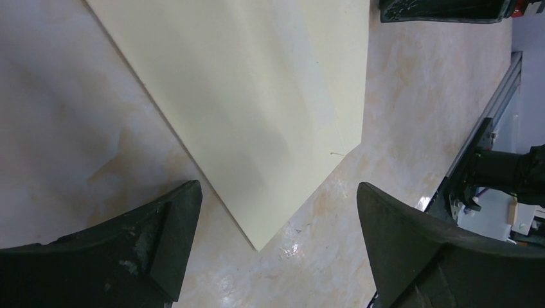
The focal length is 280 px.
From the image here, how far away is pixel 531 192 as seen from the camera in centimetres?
38.3

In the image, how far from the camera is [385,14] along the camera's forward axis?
0.720ft

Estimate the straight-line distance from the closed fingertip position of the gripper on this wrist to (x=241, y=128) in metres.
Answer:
0.04

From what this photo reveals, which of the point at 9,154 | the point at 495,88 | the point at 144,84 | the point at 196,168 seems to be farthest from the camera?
the point at 495,88

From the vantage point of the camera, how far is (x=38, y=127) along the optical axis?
0.11 metres

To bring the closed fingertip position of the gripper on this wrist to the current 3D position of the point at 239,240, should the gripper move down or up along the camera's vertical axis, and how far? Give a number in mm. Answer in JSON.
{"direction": "down", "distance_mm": 37}

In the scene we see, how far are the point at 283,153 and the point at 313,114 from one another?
38 millimetres

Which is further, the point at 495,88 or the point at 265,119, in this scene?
the point at 495,88

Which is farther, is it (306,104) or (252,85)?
(306,104)

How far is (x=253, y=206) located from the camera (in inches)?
7.18

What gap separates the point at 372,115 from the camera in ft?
0.84

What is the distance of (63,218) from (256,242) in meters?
0.11

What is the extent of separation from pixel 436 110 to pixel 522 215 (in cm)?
76.0

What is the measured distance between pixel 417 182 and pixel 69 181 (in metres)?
0.36

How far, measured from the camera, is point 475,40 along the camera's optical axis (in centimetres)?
40.1

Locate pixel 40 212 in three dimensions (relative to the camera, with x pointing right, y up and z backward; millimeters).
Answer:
(-96, -24, -111)

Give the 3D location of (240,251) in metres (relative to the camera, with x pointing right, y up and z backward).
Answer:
(-0.024, -0.064, -0.183)

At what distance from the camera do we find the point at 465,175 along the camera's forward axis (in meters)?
0.45

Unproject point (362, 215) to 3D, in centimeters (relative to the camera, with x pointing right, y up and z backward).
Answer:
(4.2, -3.0, -13.6)

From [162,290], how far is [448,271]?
9.2 centimetres

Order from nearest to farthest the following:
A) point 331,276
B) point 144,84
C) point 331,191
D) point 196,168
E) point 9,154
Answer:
point 9,154, point 144,84, point 196,168, point 331,191, point 331,276

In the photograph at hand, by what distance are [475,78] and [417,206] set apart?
232mm

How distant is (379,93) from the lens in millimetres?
257

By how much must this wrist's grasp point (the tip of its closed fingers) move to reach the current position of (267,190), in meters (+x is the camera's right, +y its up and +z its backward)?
(-0.007, -0.005, -0.038)

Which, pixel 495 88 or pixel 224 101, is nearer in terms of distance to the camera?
pixel 224 101

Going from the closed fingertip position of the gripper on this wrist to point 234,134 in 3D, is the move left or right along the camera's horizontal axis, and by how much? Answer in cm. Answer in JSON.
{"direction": "left", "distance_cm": 2.5}

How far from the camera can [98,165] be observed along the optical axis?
0.399 feet
